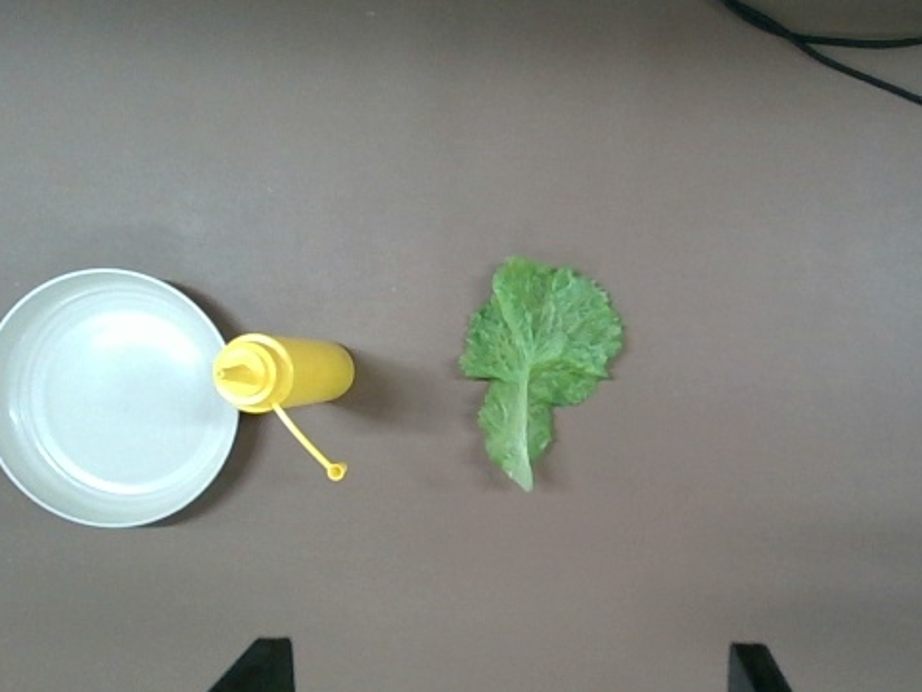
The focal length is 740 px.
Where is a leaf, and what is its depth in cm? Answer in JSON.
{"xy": [547, 334], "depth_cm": 56.7}
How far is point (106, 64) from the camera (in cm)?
57.3
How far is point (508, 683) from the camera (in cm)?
60.1
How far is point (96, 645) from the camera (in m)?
0.597
